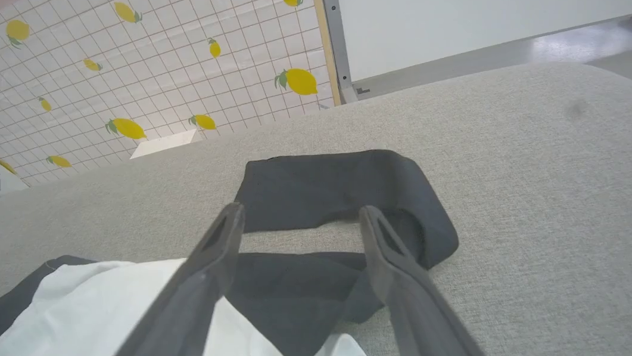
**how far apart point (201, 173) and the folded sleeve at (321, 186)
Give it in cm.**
15.2 centimetres or so.

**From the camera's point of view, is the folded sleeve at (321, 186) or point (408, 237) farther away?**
The folded sleeve at (321, 186) is deeper.

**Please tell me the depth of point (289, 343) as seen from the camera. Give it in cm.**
Its depth is about 15.9 centimetres.

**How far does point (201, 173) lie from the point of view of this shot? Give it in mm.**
Approximately 327 millimetres.

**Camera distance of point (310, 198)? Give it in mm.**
Depth: 253 millimetres.

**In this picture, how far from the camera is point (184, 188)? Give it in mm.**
312 millimetres, roughly.

